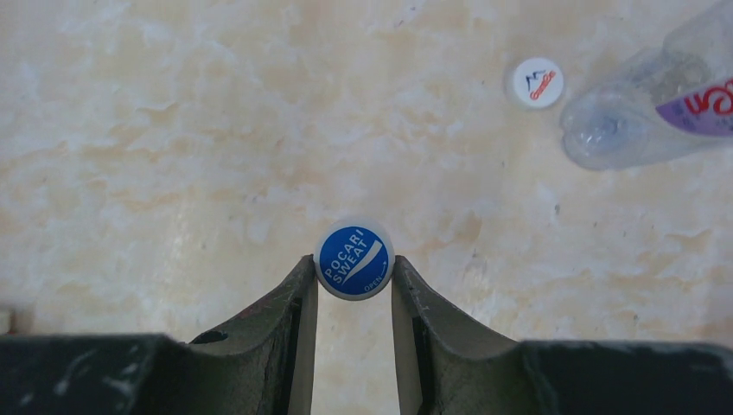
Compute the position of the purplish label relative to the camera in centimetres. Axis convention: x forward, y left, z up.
(13.9, -12.6, 3.6)
